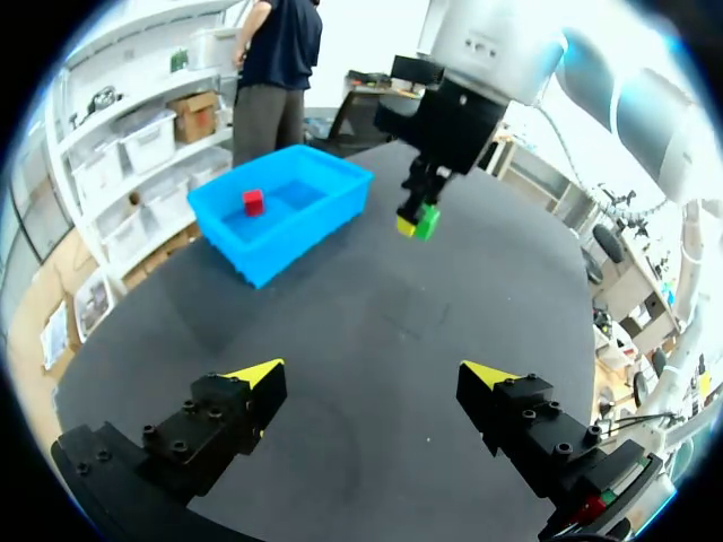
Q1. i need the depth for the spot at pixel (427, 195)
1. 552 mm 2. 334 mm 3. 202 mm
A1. 3

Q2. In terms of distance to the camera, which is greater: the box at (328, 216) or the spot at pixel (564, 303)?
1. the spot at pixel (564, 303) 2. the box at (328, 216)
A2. 1

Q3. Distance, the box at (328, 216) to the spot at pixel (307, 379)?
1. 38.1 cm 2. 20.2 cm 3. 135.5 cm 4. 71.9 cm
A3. 2

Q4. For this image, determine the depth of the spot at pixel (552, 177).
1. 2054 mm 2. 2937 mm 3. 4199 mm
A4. 1

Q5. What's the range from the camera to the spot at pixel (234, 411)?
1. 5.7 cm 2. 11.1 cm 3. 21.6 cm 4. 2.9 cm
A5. 1

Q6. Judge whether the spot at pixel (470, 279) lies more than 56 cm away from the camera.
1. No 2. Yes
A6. 1

